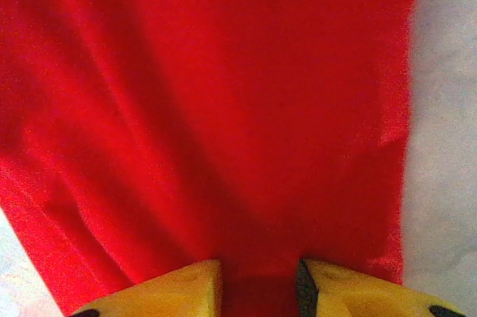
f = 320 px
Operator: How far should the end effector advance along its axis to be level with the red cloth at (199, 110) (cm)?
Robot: Around 1.1 cm forward.
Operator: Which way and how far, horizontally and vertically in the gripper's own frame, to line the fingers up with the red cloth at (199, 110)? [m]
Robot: It's 0.016 m left and 0.047 m up.
